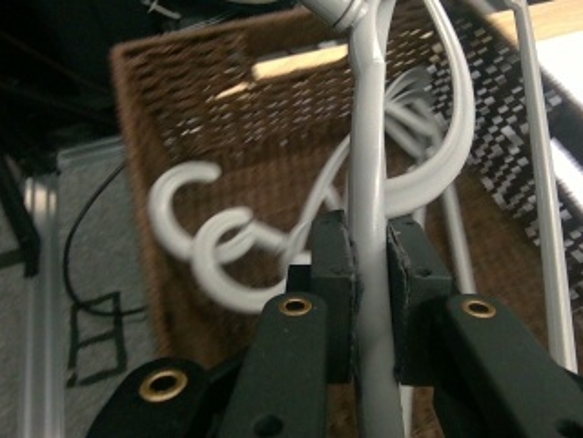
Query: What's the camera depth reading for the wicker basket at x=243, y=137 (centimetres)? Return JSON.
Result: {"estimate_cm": 35.8}
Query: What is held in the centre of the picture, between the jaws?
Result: It is a white plastic hanger.
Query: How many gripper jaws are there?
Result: Two jaws.
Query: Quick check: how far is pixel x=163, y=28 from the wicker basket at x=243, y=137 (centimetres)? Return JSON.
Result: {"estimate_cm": 123.3}
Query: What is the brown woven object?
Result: It is a wicker basket.
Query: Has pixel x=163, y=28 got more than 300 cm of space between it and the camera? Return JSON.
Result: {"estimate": false}
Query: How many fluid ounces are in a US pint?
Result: There are 16 US fluid ounces in a US pint.
